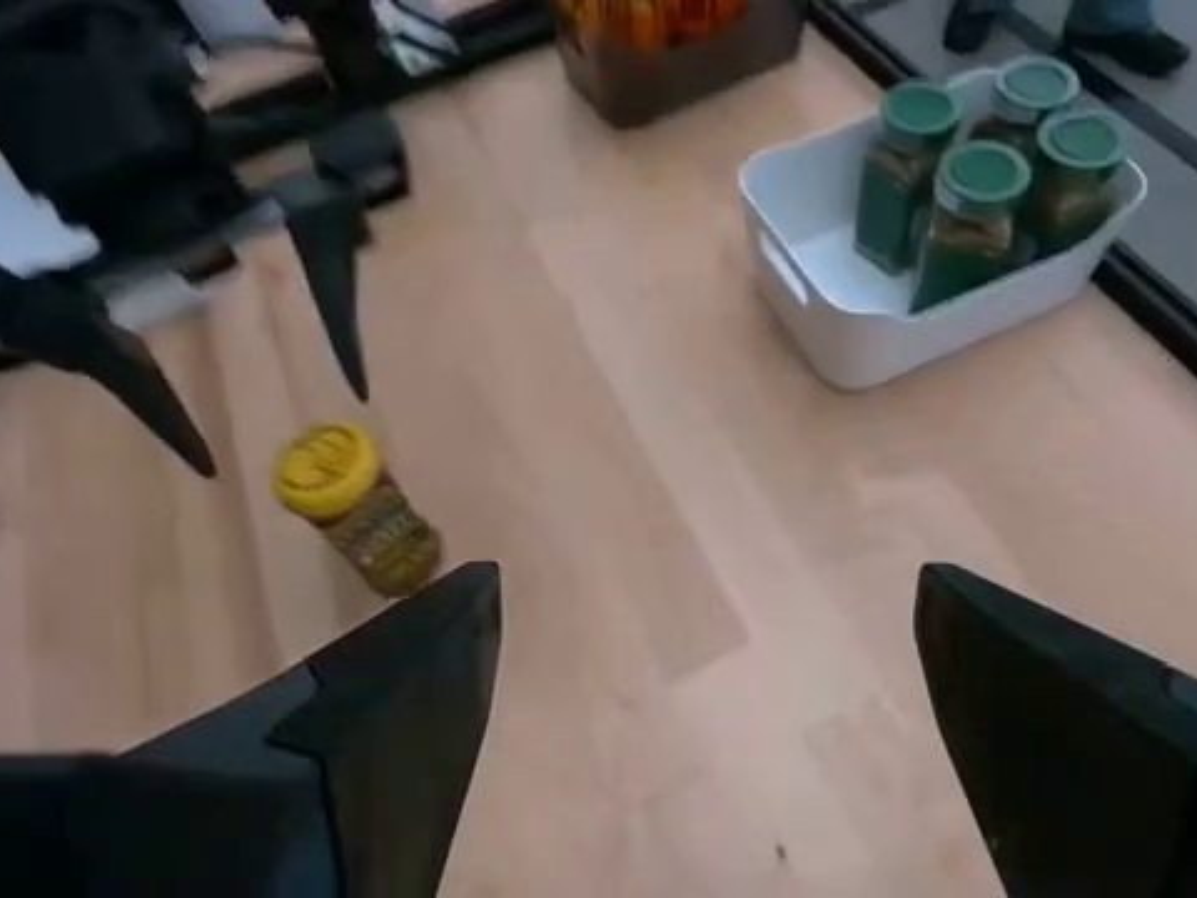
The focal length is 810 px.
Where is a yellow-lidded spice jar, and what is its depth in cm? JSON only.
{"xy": [337, 487], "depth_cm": 36.3}
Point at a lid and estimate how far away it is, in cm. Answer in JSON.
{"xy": [1081, 140], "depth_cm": 41.4}
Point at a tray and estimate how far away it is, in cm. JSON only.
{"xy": [796, 275], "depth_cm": 44.7}
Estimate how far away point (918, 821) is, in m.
0.36
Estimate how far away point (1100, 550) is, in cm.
41.4
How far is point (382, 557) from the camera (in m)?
0.41
